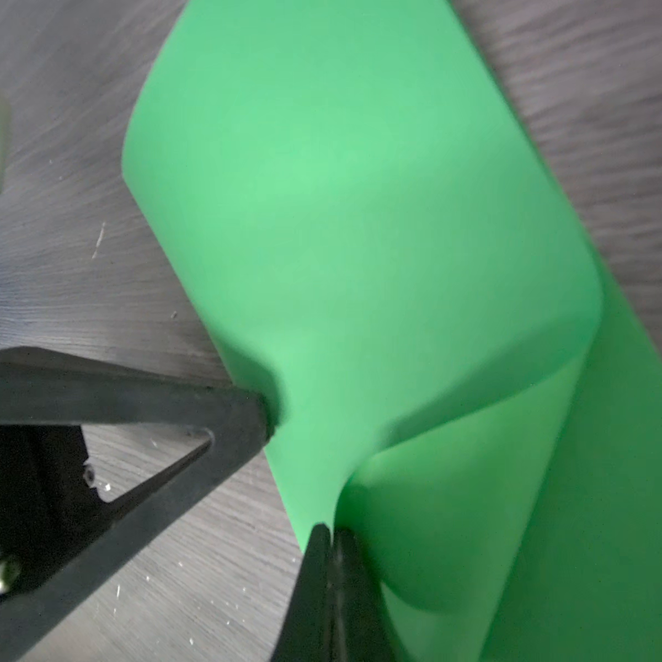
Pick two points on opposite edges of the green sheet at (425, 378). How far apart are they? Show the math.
True span ≈ 9.5 cm
Opposite edges: (272, 468), (607, 273)
Span in the image = √((607 - 272)² + (468 - 273)²) = 388 px
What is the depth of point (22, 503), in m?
0.089
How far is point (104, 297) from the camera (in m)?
0.163
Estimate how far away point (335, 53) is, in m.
0.078
